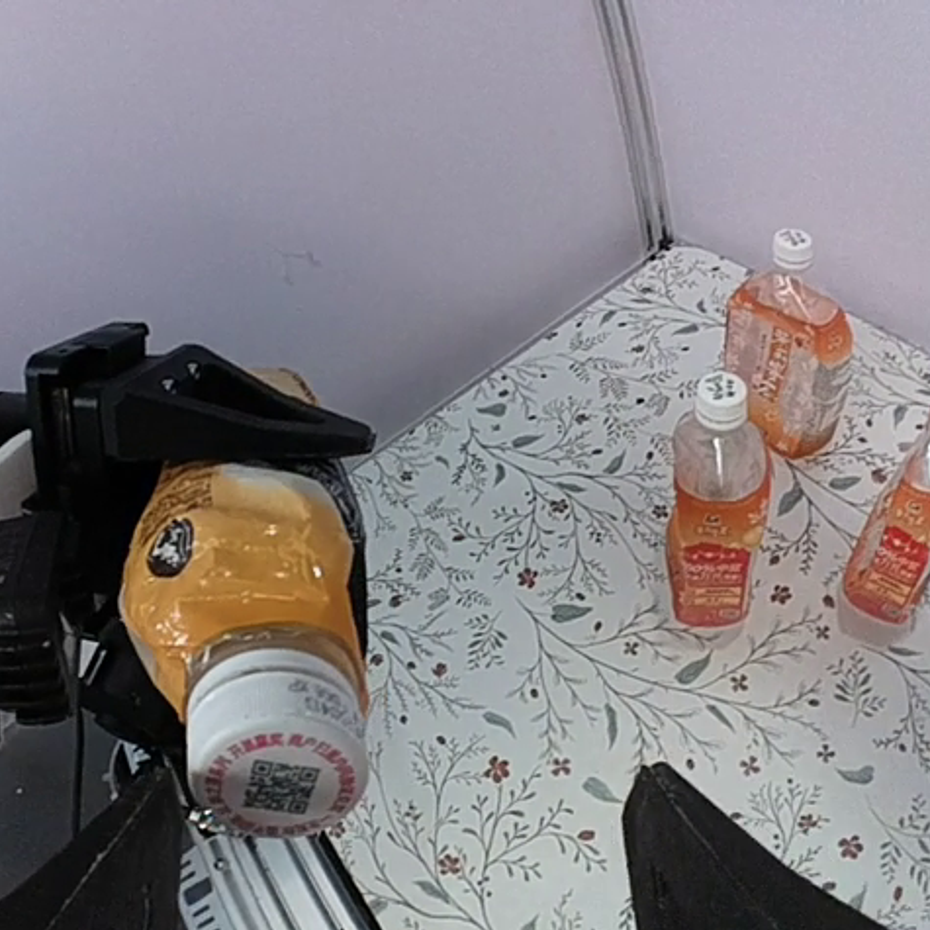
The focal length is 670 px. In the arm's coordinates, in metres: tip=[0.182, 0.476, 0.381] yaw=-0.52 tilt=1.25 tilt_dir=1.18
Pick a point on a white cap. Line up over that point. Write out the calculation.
White cap: at (277, 723)
Where the gripper would land: (622, 928)
Gap right in the image ≈ -0.012 m
Gap up in the image ≈ 0.009 m
Image right, in the arm's axes = (cos(yaw), sin(yaw)) = (cos(-0.52), sin(-0.52)) = (0.868, -0.497)
Image up, in the arm's axes = (-sin(yaw), cos(yaw)) = (0.497, 0.868)
Move = gap right × image right + gap up × image up = -0.012 × (0.868, -0.497) + 0.009 × (0.497, 0.868) = (-0.006, 0.014) m
New position = tip + move = (0.182, 0.476) + (-0.006, 0.014) = (0.176, 0.490) m
Length of the move = √((-0.006)² + 0.014²) = 0.015 m
Already lined up (within 0.02 m)? 0.015 < 0.02, so yes
